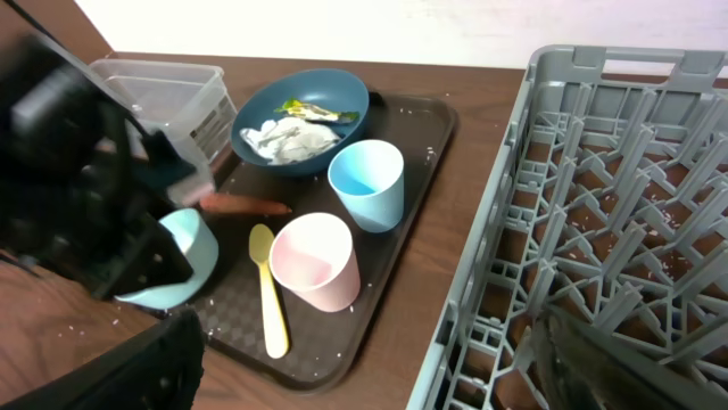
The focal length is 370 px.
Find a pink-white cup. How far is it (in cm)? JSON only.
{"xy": [312, 261], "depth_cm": 36.9}
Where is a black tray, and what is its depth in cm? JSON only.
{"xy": [413, 121], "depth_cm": 51.9}
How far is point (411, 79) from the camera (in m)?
0.583
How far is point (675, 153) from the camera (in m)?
0.385
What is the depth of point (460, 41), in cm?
54.4
